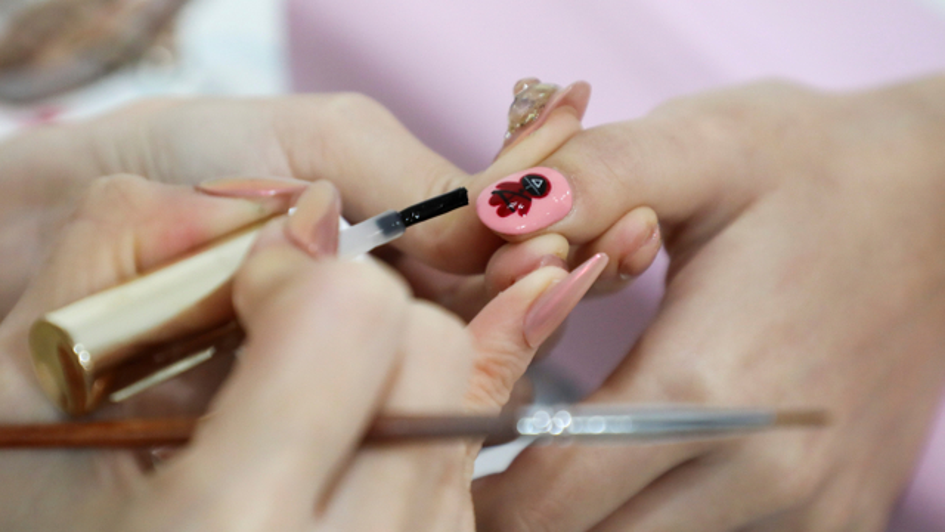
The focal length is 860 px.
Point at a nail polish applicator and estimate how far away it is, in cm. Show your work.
Pixel: (172, 315)
Edge pixels: (39, 377), (464, 188)
Apparent size = sqrt((464 - 39)^2 + (377 - 188)^2) = 465 px
Real size ≈ 7.0 cm
Depth = focal length * real size / apparent size = 860 * 7.0 / 465 = 12.9 cm
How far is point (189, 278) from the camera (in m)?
0.132
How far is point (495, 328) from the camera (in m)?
0.147
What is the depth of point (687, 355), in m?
0.178
